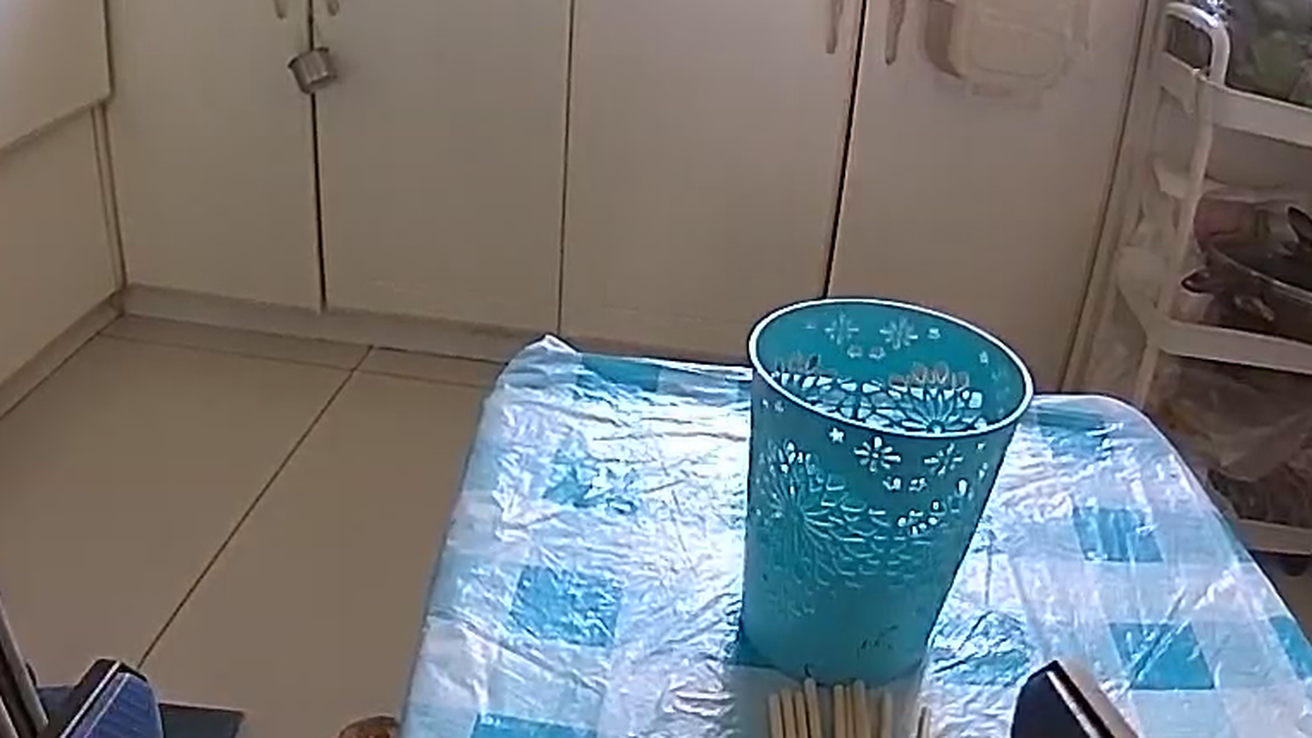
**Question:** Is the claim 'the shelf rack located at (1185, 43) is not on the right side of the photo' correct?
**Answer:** No

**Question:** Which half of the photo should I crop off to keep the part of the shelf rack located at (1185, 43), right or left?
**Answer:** Left

